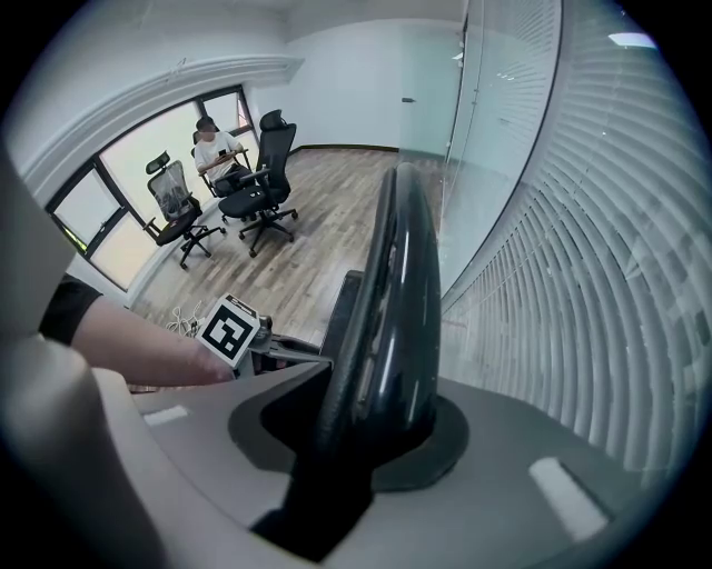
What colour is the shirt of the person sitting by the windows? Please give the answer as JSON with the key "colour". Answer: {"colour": "white"}
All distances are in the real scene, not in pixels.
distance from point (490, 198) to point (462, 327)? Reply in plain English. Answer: That's roughly 0.49m.
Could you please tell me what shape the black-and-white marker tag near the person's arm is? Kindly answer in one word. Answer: Square
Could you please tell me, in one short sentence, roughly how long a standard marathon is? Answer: A standard marathon is about 42.2 kilometres long.
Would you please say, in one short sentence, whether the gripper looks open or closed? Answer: The gripper looks closed.
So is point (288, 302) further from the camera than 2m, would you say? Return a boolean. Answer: false
